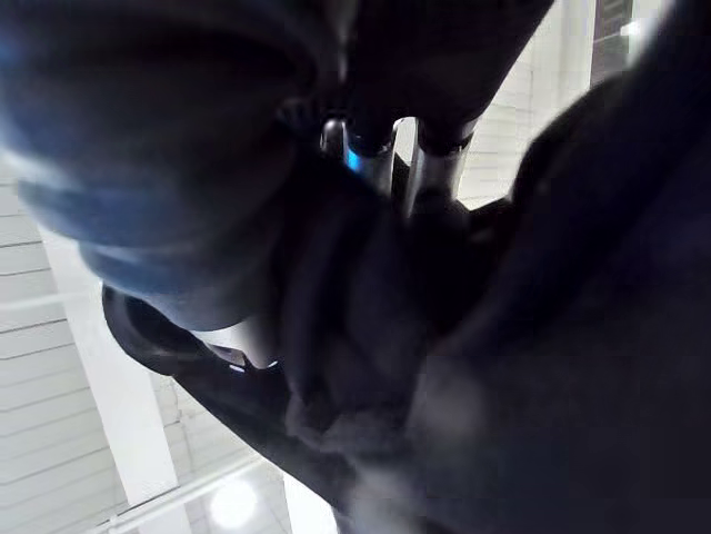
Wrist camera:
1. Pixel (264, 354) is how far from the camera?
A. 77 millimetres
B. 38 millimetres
A
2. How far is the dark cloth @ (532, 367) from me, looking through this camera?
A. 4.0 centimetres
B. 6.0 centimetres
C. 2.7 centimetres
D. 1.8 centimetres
B
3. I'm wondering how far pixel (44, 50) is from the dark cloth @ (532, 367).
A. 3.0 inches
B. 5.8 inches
A
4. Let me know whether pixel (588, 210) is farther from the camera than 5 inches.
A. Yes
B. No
B
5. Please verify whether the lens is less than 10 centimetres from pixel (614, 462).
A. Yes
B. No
A
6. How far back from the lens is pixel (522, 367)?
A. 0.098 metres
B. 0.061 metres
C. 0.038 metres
B
